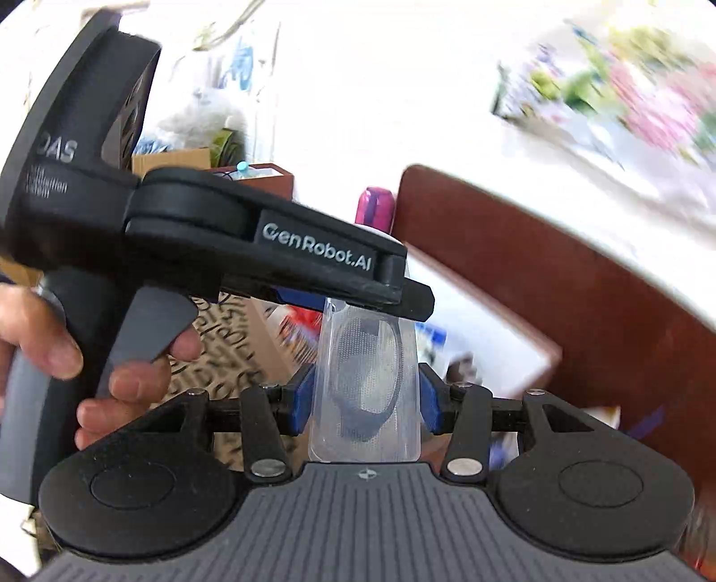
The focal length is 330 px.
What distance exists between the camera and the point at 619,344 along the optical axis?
0.278 m

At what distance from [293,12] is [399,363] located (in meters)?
1.164

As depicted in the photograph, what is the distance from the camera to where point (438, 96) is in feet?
1.489

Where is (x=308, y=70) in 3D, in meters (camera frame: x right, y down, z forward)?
(-0.162, -0.598, 0.766)

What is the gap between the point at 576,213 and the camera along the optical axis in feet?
1.065

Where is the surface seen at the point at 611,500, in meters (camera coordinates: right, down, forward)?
(0.043, 0.037, 0.038)

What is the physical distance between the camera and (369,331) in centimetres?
12.6

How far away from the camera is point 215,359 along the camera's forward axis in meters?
0.423

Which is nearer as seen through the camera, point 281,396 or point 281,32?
point 281,396

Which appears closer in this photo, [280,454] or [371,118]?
[280,454]

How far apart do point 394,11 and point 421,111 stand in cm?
23.7

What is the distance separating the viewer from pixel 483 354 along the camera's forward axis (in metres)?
0.427

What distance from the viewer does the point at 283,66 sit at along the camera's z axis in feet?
2.928

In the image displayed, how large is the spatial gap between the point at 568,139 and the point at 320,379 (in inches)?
14.05

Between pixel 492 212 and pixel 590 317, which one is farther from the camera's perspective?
pixel 492 212

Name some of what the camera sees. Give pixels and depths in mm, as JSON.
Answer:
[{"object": "case", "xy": [365, 371], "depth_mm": 119}]

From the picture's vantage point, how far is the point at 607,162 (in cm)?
26.9

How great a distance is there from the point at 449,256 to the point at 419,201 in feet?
0.346
